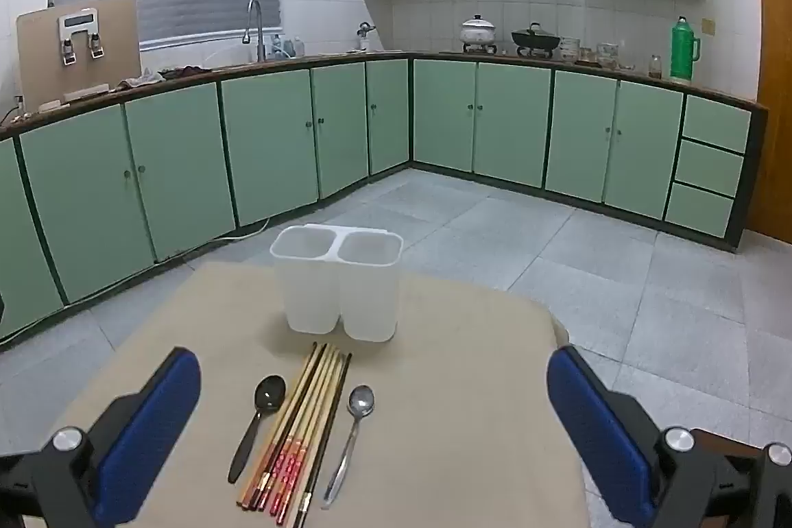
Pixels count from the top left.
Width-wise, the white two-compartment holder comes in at 5.6 in.
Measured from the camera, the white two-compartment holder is 18.5 in away.
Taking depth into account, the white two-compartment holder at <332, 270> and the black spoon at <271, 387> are 5.9 in apart.
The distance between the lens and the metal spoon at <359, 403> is 16.5 in.
